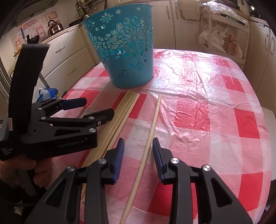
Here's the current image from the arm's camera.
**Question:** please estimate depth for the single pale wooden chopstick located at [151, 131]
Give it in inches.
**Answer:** 5.5 inches

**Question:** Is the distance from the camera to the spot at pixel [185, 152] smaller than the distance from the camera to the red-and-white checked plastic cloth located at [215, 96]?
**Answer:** yes

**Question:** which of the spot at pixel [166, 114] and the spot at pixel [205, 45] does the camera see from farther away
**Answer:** the spot at pixel [205, 45]

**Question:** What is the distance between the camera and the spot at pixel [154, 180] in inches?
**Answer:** 4.0 inches

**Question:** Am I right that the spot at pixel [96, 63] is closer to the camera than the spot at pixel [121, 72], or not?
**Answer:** no

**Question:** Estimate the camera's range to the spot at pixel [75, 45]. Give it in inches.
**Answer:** 36.8 inches

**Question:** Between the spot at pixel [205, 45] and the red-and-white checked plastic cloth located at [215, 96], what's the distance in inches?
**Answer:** 28.4 inches

